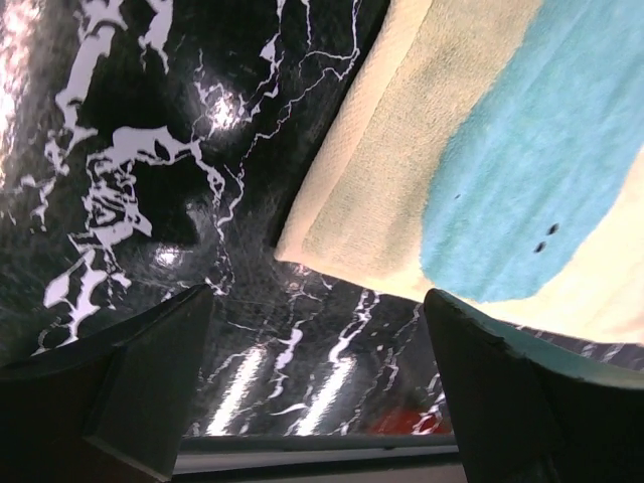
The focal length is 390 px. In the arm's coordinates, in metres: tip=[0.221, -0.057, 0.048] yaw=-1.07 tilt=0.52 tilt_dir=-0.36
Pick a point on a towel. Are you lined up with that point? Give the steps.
Towel: pixel (365, 223)
Where the gripper would land: (287, 248)
Offset right in the image ≈ 0.042 m
Offset up in the image ≈ 0.002 m
Image right, in the arm's axes = (cos(yaw), sin(yaw)) = (cos(-1.07), sin(-1.07)) = (0.480, -0.877)
Image up, in the arm's axes = (-sin(yaw), cos(yaw)) = (0.877, 0.480)
Move = offset right × image right + offset up × image up = 0.042 × (0.480, -0.877) + 0.002 × (0.877, 0.480) = (0.022, -0.036) m
Goal = tip + move = (0.221, -0.057) + (0.022, -0.036) = (0.243, -0.093) m
Length of the move = √(0.022² + (-0.036)²) = 0.042 m
Lined up (within 0.02 m)? 0.042 ≥ 0.02, so no
